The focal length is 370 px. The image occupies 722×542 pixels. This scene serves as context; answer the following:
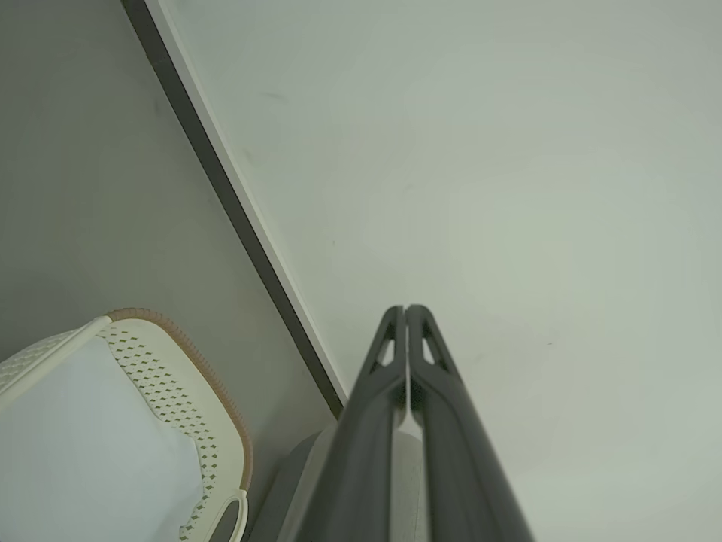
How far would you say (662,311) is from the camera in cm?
66.5

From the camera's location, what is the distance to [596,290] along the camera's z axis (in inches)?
26.72

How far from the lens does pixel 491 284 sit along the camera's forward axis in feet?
2.383

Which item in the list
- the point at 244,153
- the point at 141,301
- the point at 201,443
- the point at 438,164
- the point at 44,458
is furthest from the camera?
the point at 244,153

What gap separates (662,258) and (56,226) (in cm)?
94.9

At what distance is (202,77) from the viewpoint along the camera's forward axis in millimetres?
661

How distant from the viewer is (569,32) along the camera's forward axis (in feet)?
1.649

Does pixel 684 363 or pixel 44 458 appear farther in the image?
pixel 684 363

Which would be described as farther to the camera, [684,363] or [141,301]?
[684,363]

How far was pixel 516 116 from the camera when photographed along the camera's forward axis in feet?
1.876

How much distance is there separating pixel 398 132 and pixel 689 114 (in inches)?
17.93

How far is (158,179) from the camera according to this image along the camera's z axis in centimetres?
64.3

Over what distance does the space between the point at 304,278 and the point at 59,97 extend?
48.5cm

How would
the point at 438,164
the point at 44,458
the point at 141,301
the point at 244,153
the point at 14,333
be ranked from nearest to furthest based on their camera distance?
the point at 44,458, the point at 14,333, the point at 141,301, the point at 438,164, the point at 244,153

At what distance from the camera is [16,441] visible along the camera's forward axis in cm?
35.8

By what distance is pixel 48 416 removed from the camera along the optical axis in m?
0.388

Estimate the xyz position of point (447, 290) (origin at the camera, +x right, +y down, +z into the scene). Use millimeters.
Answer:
(184, 42, 757)

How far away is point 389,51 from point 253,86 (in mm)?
238

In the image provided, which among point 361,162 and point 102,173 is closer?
point 102,173

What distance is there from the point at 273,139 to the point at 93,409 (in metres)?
0.492

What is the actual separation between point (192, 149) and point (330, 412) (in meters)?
0.736

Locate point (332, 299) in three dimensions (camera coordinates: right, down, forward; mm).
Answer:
(-61, 66, 837)

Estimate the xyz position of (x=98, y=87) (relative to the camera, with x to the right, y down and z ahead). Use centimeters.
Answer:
(-38.4, -26.9, 56.9)
